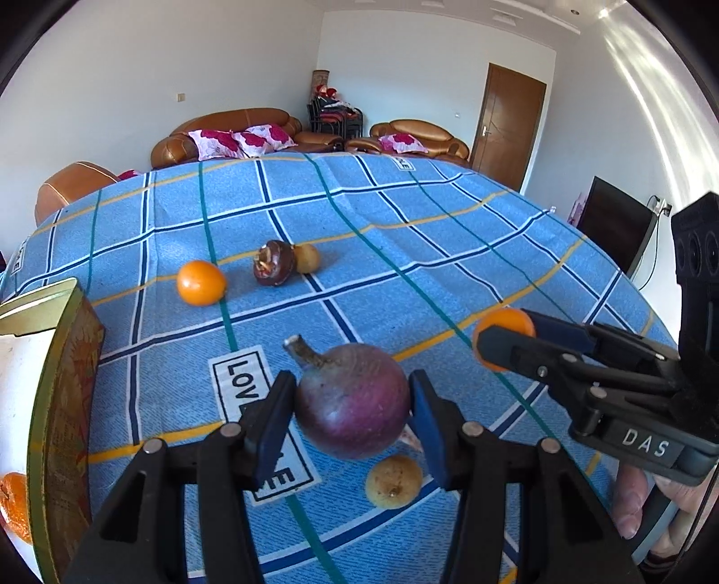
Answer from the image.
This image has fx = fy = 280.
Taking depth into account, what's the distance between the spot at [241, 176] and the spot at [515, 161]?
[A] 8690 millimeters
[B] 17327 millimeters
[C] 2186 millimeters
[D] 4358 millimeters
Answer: D
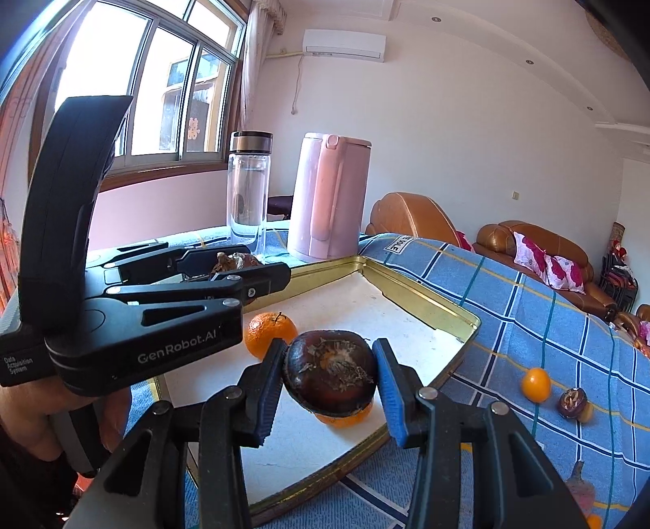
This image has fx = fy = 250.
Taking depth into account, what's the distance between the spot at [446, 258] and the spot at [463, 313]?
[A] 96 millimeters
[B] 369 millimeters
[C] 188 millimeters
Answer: C
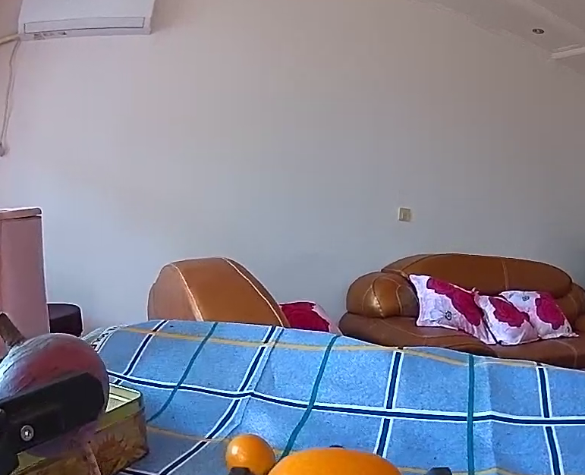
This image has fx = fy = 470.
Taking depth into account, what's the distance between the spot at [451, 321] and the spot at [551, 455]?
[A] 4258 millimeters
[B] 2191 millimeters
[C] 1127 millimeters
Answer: B
